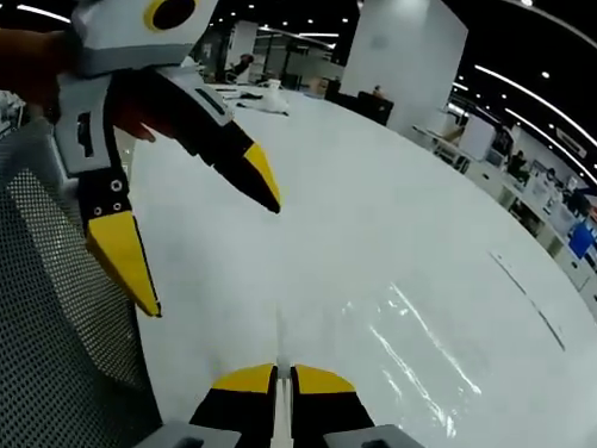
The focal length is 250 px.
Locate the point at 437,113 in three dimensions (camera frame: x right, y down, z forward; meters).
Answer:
(1.347, -1.072, 1.983)

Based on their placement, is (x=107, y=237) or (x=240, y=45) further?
(x=240, y=45)

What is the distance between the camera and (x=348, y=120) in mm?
1093

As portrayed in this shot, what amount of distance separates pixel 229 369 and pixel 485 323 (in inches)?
12.62

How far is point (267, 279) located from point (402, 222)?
271 millimetres

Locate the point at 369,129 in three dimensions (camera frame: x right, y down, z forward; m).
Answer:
(0.333, -0.439, 1.072)

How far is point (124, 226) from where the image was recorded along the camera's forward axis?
0.09 metres

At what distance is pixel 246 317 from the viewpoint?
19.1 cm

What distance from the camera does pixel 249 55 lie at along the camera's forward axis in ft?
14.26

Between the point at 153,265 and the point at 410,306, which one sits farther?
the point at 410,306

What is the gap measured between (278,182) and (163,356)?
302 millimetres

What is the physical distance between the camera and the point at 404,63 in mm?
1976

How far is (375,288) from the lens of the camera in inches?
10.08

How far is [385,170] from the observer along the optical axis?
600mm

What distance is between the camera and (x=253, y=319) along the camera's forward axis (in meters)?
0.19

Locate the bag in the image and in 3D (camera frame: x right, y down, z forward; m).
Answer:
[423, 349], at (0.125, 0.120, 0.202)

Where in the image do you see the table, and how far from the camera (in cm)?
(375,212), 39.7 cm

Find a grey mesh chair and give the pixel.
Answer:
(6, 331)

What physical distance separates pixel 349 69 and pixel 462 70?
2791 millimetres

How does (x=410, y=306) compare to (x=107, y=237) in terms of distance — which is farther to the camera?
(x=410, y=306)
